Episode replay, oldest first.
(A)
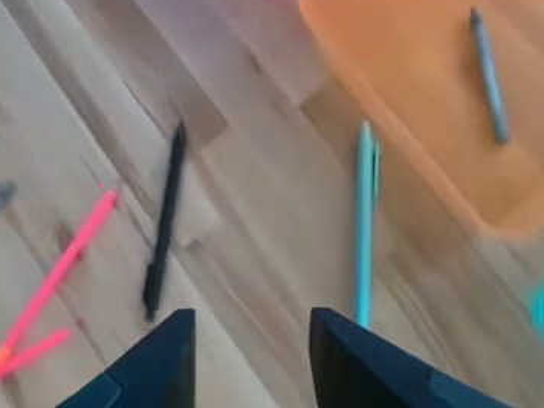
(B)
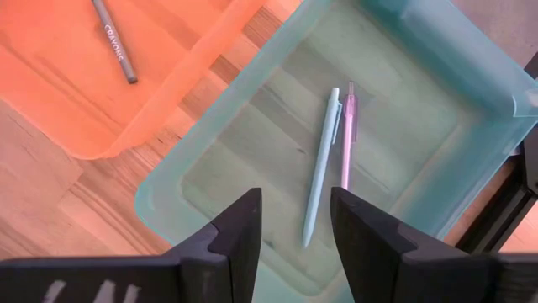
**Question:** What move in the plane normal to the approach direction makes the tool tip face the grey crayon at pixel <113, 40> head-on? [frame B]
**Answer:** 149 mm to the left and 64 mm up

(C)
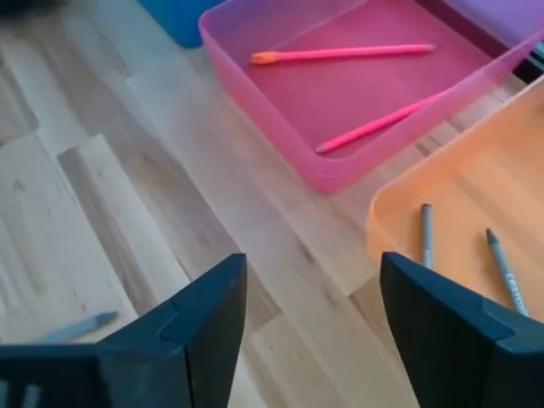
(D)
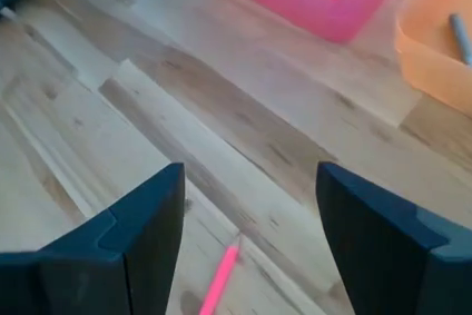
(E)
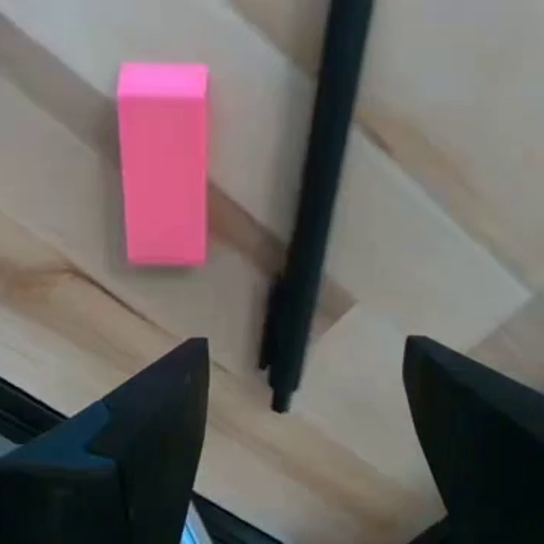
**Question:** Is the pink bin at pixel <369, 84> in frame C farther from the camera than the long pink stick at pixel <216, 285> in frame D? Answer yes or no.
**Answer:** Yes

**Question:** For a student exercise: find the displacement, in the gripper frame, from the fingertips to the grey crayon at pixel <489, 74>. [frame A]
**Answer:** 162 mm to the right, 47 mm up and 229 mm forward

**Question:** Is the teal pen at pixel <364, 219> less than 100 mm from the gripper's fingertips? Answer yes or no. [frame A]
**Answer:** No

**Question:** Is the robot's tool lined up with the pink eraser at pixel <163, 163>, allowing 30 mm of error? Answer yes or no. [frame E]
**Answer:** No

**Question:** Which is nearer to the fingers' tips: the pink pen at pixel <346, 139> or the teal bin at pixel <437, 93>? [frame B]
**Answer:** The pink pen

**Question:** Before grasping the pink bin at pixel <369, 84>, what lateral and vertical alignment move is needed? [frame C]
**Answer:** 73 mm to the right and 40 mm up

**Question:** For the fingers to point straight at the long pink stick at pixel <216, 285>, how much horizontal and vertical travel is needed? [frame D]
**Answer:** 14 mm to the left and 152 mm down

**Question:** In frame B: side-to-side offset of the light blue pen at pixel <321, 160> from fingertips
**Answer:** 32 mm to the right

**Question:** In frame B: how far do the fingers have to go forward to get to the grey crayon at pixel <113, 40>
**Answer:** 154 mm

